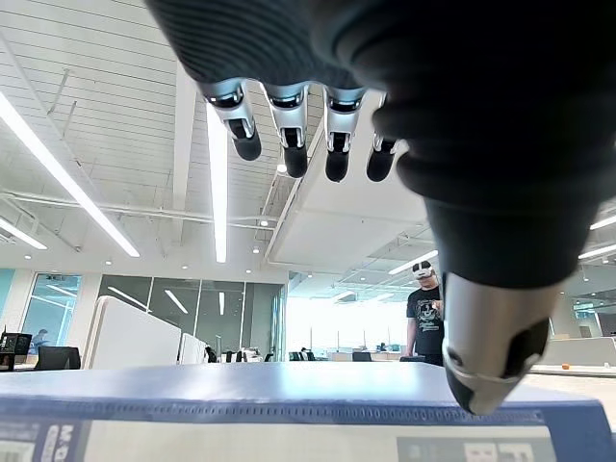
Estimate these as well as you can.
Q1. From the camera's point of view, is pixel (478, 354) more than 0.05 m away?
A1. Yes.

Q2. Need depth of pixel (582, 434) from the camera. (in metres) Tell me briefly.
A2. 0.09 m, roughly.

Q3. From where this photo was taken, how far away is pixel (509, 284)? (in metres) Tell me briefly.
A3. 0.06 m or so.

Q4. what depth is pixel (291, 128) at
(in metres) Tell me briefly.
A4. 0.16 m.

